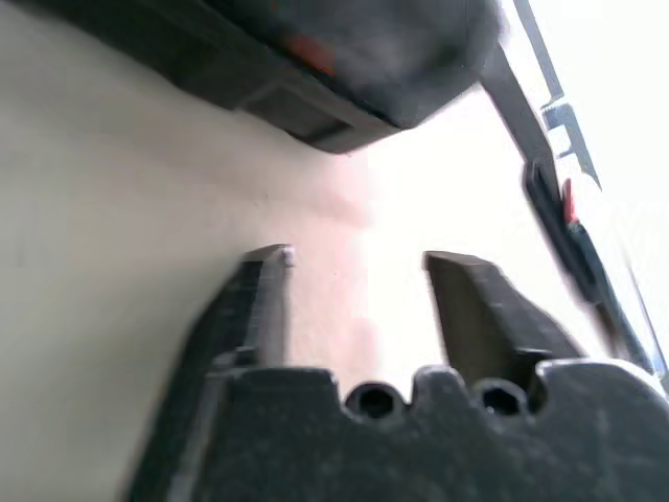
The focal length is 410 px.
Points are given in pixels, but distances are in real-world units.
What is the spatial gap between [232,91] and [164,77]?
1.7 cm

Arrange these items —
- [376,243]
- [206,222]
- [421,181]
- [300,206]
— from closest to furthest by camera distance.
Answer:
[206,222], [300,206], [376,243], [421,181]

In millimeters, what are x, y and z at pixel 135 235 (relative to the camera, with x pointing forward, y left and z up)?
(88, 42, 2)

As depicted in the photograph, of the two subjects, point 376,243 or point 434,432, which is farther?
point 376,243

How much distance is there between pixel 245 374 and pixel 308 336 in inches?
2.38

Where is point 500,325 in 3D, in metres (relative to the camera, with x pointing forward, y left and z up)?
(0.072, -0.029, -0.014)

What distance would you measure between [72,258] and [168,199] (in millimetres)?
25

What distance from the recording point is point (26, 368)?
7.0cm

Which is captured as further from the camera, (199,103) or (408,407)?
(199,103)

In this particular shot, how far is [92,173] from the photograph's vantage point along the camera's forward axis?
0.09 metres

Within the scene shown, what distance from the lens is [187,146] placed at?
0.10 m

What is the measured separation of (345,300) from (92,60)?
0.309ft

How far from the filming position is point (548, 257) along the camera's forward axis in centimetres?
38.0

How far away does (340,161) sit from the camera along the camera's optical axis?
15.9 centimetres

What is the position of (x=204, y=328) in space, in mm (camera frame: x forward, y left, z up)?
(75, 23, -15)

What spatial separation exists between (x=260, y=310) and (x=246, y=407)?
0.02m

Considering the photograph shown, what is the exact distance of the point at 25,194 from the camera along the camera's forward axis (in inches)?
3.00

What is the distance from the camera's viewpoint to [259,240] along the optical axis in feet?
0.37

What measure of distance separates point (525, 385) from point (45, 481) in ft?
0.27

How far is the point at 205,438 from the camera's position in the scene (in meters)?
0.06

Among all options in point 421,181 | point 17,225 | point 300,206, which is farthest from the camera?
point 421,181

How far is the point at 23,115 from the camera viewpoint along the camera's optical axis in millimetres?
79
